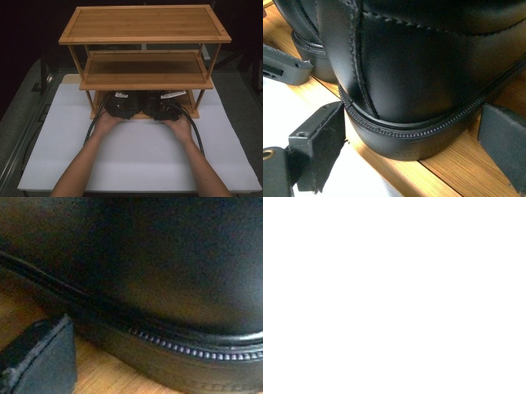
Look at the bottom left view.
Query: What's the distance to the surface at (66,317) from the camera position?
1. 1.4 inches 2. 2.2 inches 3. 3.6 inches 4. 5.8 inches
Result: 3
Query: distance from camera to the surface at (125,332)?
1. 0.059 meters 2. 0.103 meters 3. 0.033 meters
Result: 2
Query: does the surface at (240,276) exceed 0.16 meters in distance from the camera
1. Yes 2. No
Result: 2
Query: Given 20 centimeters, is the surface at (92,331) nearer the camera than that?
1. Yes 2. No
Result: 1
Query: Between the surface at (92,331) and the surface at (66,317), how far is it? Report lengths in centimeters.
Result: 1.1 centimeters
